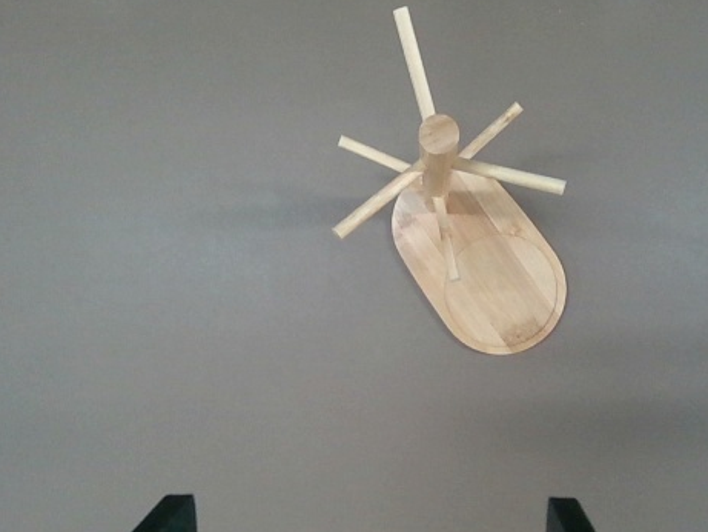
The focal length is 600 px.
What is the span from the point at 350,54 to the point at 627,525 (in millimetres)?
592

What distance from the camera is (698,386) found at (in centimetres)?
60.1

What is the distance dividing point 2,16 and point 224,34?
0.248 m

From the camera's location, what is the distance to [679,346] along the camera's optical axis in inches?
23.83

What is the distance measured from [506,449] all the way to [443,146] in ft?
1.274

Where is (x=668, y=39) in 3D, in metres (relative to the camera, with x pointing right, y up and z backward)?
(0.335, 0.242, -0.619)

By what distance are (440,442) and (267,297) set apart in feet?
0.803

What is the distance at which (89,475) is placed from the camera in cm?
67.7

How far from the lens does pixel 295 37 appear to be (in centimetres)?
66.7

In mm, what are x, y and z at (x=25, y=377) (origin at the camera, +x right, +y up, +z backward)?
(-365, -126, -690)

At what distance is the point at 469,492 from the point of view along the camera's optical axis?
24.65 inches

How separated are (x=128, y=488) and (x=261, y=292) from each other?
0.266 meters

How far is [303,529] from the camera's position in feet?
2.120

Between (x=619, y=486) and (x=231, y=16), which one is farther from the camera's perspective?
(x=231, y=16)

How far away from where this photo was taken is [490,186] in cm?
62.5

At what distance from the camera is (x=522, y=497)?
619 mm

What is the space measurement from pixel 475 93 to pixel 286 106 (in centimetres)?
20.4

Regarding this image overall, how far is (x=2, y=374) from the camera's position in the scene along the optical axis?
693mm

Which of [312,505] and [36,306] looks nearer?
[312,505]

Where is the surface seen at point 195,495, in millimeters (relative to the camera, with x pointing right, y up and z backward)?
(-175, -255, -661)

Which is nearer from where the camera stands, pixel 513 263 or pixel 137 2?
pixel 513 263
